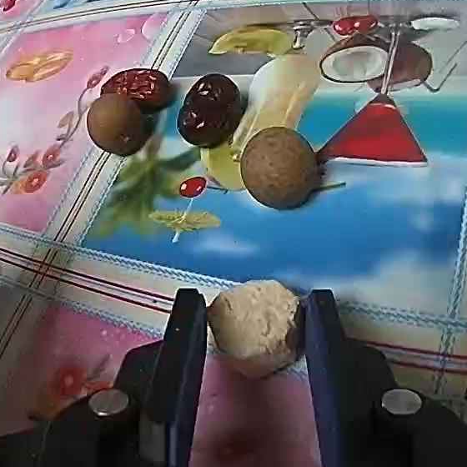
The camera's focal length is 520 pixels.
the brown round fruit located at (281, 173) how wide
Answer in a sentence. The brown round fruit located at (281, 173) is roughly 2.3 cm across.
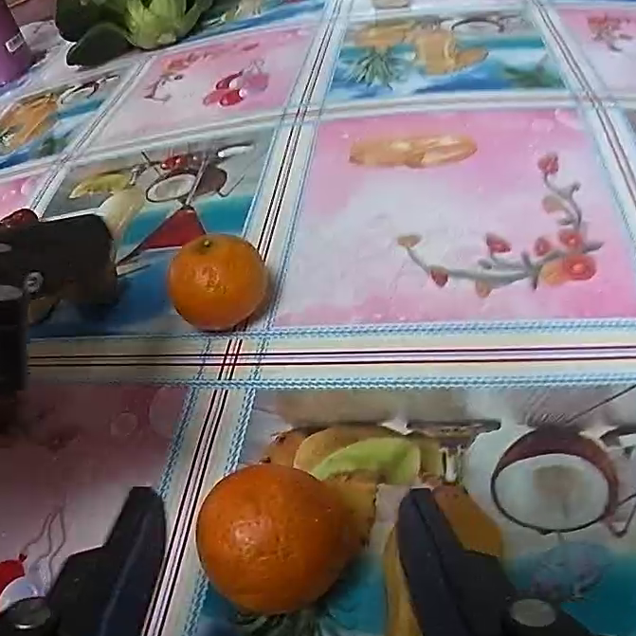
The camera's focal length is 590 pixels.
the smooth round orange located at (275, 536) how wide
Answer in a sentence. The smooth round orange located at (275, 536) is roughly 3.4 cm across.
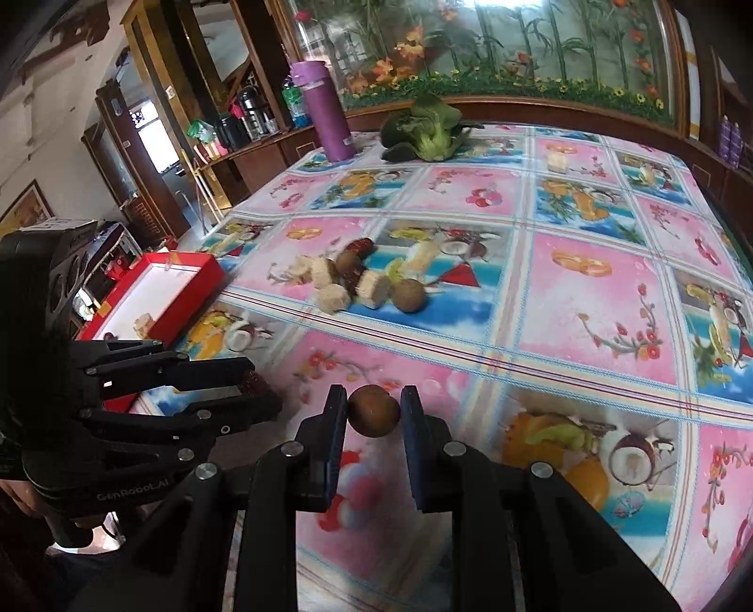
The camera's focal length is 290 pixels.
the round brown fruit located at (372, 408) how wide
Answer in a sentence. The round brown fruit located at (372, 408) is roughly 2.4 cm across.
